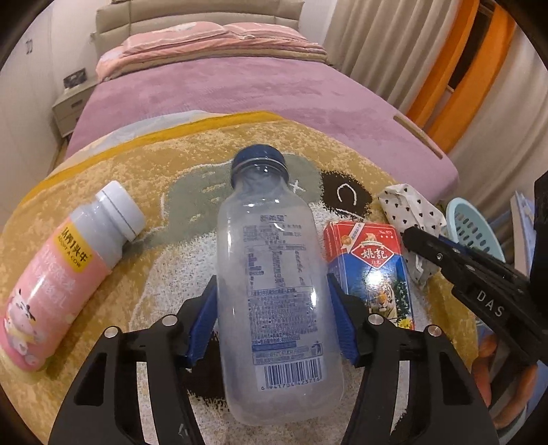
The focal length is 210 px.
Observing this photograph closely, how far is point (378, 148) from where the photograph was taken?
0.641 metres

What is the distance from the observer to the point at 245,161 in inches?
5.22

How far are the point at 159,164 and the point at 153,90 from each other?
790 mm

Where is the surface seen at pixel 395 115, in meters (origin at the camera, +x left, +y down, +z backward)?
(-0.680, -0.625, -0.925)

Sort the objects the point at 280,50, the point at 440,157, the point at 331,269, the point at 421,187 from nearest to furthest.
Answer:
the point at 331,269
the point at 421,187
the point at 440,157
the point at 280,50

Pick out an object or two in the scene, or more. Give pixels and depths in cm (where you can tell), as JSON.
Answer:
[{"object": "yellow patterned mat", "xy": [171, 164], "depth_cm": 16.1}, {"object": "pink milk bottle", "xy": [69, 274]}, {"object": "clear empty bottle", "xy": [271, 240]}]

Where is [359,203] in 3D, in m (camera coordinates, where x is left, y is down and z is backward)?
(-0.078, -0.021, -0.181)

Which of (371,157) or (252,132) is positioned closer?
(252,132)

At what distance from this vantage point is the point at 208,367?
0.097 meters

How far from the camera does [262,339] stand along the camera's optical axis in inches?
3.18

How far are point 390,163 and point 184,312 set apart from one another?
0.723 m

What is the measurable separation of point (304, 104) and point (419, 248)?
0.748m

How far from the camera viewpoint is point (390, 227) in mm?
149

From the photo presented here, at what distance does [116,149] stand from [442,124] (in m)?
1.996

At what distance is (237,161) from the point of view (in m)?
0.137

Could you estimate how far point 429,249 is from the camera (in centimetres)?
12.4

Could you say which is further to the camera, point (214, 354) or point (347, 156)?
point (347, 156)

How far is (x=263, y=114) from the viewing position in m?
0.219
